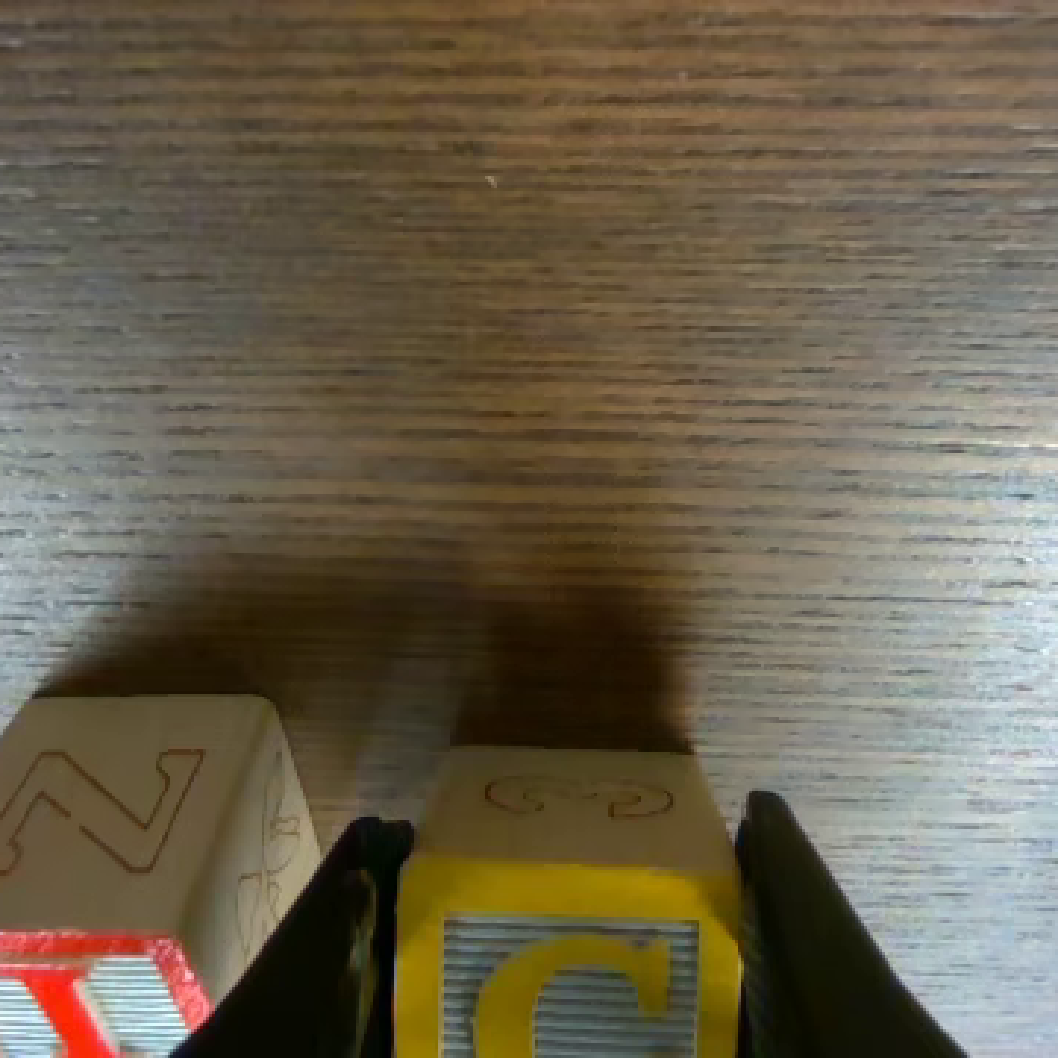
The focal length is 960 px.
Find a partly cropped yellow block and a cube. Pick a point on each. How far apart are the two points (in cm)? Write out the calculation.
Partly cropped yellow block: pixel (565, 956), depth ≈ 8.3 cm
Cube: pixel (110, 871), depth ≈ 8.9 cm
Gap across the image ≈ 4.3 cm
Depth gap = 8.9 - 8.3 = 0.6 cm
Distance = √(gap across the image² + depth gap²) = √(4.3² + 0.6²) = 4.3 cm
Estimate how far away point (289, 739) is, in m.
0.11
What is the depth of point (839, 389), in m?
0.09
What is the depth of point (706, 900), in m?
0.08
